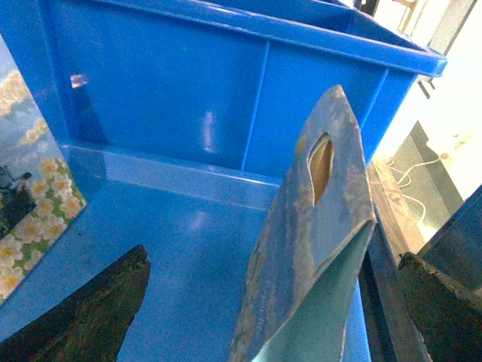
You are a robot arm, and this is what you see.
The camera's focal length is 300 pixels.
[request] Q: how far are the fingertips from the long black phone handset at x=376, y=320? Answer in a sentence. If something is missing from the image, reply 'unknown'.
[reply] unknown
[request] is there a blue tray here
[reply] Yes
